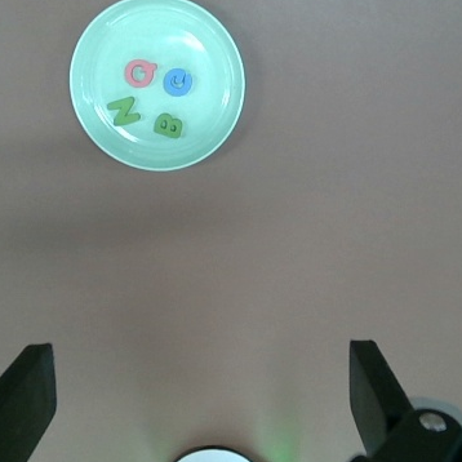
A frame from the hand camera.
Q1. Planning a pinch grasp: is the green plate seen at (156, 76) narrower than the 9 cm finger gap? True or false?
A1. false

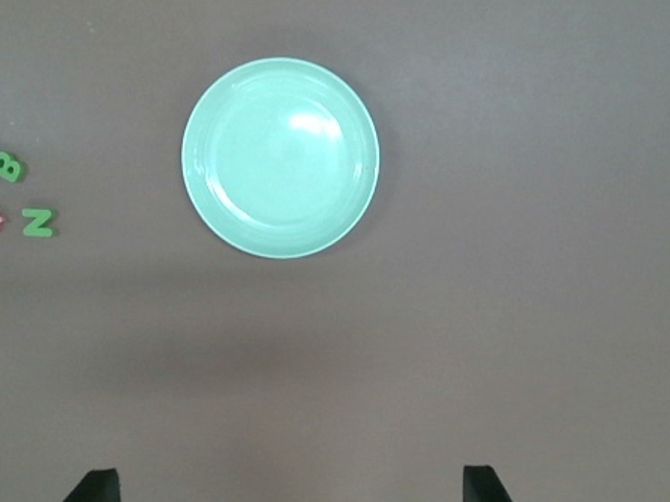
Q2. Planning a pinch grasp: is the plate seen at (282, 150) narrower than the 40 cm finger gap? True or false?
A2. true

